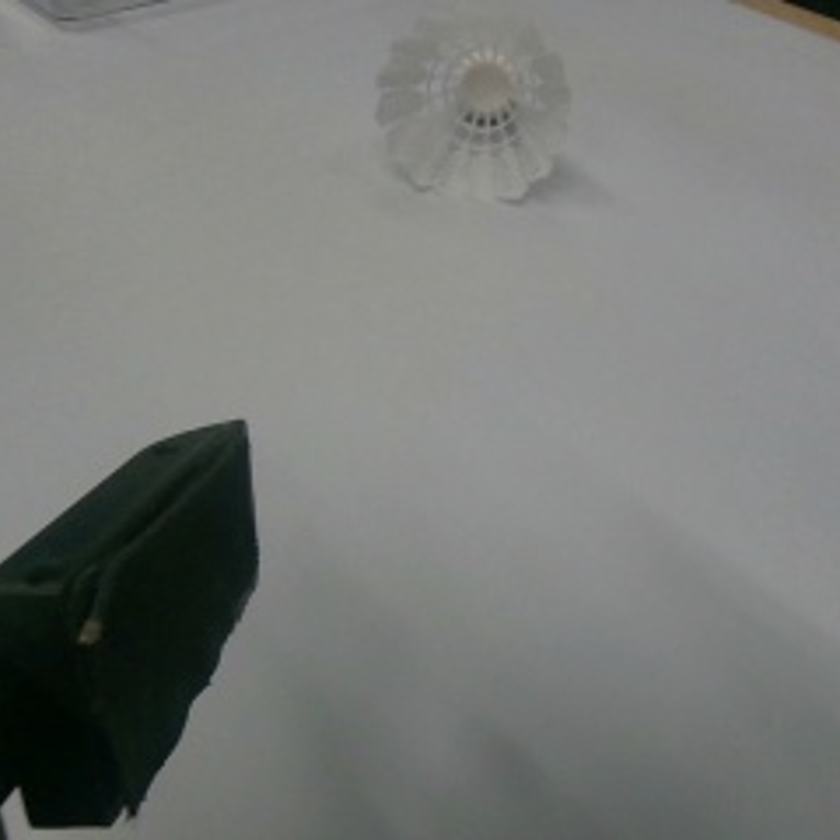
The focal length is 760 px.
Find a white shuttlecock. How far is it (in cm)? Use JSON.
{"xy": [474, 89], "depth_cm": 25.6}
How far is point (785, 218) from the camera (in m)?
0.276
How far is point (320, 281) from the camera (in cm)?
23.0
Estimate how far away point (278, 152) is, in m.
0.277
